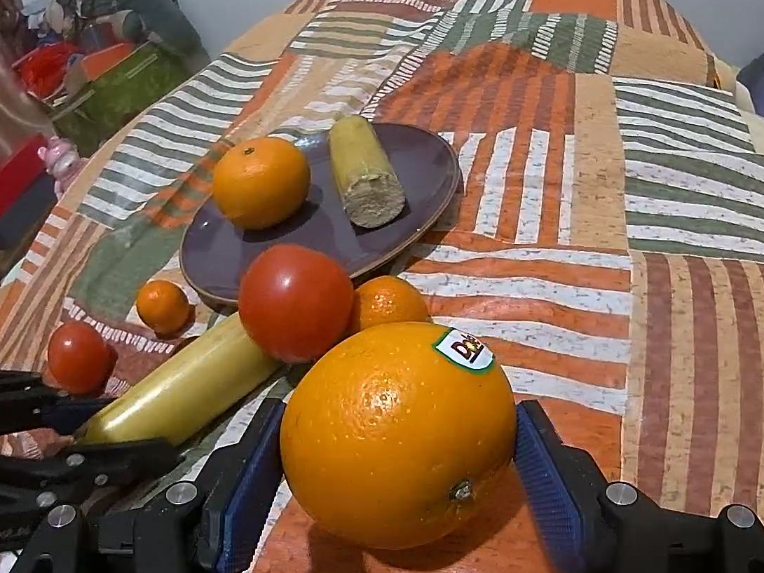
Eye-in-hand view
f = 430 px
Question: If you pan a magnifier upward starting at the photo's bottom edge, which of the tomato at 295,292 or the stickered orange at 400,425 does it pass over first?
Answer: the stickered orange

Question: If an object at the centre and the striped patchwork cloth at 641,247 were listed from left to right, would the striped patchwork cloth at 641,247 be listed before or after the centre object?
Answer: after

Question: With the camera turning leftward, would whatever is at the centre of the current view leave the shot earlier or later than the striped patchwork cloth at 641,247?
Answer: later

